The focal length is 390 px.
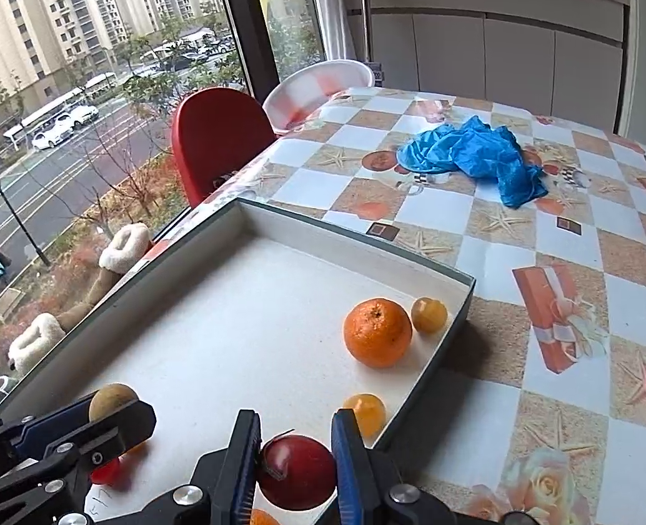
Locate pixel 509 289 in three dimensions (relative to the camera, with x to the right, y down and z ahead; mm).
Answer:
(134, 15, 254)

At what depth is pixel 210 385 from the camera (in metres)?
0.220

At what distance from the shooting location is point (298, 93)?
1308 millimetres

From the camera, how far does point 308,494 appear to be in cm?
9.3

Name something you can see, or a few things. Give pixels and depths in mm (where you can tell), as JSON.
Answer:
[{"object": "checked tablecloth", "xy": [585, 249], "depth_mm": 276}, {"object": "small red fruit", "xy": [107, 469]}, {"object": "dark red fruit", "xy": [297, 471], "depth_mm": 95}, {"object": "white tray", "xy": [203, 274], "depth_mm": 304}]

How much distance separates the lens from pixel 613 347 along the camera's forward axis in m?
0.202

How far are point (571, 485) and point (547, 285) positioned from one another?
14.8 cm

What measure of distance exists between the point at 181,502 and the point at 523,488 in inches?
6.69

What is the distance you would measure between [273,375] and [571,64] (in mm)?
1607

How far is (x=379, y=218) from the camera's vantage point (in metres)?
0.337

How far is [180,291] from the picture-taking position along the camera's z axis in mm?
291

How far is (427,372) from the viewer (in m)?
0.182

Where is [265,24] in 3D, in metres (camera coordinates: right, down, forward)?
(-0.184, -0.867, 1.184)

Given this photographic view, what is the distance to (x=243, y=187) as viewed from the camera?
0.399m

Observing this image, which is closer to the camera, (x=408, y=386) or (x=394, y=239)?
(x=408, y=386)

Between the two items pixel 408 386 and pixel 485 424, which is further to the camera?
pixel 408 386

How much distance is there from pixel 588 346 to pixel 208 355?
25.5 cm

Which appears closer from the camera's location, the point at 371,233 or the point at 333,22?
the point at 371,233
